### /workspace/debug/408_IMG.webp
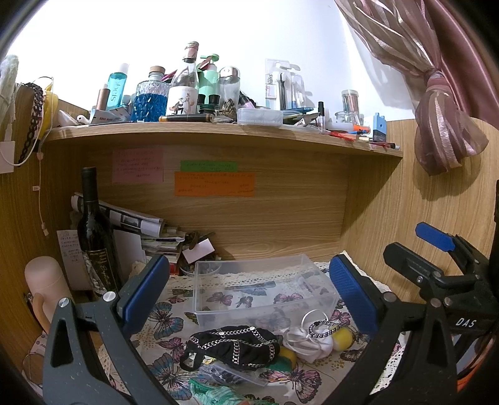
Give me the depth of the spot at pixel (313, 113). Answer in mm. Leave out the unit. 259
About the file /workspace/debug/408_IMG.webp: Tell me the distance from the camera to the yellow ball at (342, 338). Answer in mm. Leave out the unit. 214
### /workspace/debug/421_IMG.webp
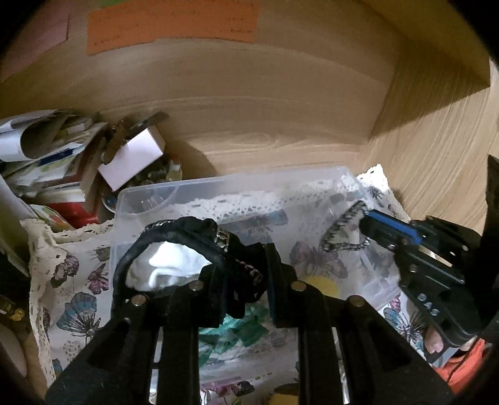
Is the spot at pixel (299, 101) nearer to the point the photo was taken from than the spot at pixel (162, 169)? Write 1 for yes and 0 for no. 0
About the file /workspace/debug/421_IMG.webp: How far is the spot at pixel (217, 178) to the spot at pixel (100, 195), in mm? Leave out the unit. 141
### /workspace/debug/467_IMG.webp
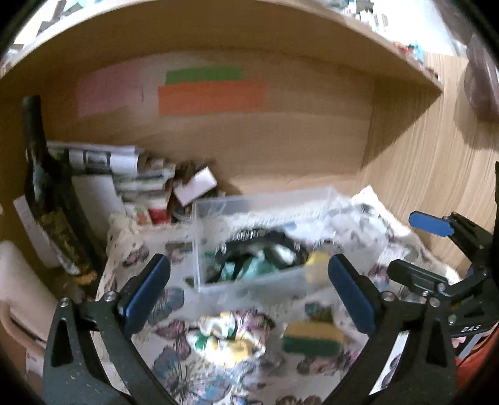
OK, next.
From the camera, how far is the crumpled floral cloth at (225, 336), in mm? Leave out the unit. 165
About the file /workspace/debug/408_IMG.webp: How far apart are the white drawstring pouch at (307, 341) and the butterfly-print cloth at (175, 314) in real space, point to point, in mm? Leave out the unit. 244
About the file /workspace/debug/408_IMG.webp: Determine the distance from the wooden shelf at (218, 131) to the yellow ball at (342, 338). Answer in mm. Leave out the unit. 362
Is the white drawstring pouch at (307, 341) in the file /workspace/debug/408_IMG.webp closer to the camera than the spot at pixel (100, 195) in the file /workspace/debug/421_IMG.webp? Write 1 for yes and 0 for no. 0
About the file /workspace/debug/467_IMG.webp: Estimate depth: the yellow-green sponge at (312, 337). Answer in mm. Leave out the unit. 149
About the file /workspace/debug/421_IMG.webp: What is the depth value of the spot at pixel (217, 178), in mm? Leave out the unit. 175
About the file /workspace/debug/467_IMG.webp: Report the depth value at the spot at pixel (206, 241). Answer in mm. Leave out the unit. 320
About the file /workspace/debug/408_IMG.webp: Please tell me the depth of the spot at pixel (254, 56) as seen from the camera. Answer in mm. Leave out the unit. 444
